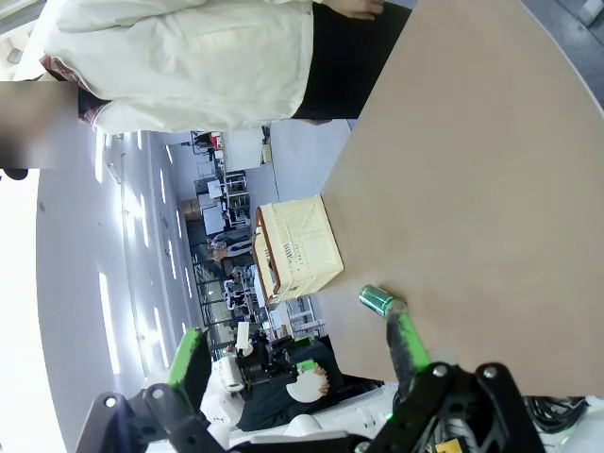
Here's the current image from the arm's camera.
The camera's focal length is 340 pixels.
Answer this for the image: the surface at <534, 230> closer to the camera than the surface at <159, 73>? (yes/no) yes
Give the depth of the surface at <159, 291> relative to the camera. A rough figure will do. It's about 447 cm away.
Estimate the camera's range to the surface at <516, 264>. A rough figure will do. Looks like 38 cm.
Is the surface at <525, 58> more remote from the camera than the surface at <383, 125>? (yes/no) no
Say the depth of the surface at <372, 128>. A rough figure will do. About 67 cm.
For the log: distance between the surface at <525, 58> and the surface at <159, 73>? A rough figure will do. Around 62 cm, point to point.
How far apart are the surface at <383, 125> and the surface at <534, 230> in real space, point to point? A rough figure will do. ~37 cm
